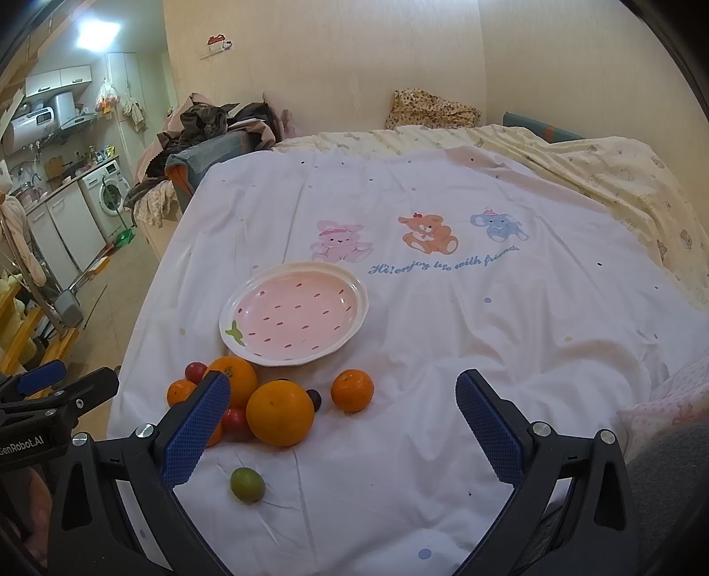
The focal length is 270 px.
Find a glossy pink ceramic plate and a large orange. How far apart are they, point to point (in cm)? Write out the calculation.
Glossy pink ceramic plate: at (294, 313), depth ≈ 38.0 cm
Large orange: at (279, 410), depth ≈ 21.9 cm
Gap across the image ≈ 7.7 cm
Depth gap = 38.0 - 21.9 = 16.1 cm
Distance = √(gap across the image² + depth gap²) = √(7.7² + 16.1²) = 17.8 cm
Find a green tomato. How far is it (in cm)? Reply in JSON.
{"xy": [247, 484], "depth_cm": 17.6}
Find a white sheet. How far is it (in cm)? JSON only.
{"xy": [570, 322], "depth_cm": 27.1}
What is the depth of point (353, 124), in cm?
151.5
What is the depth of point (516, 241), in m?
0.426
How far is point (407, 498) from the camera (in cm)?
17.5
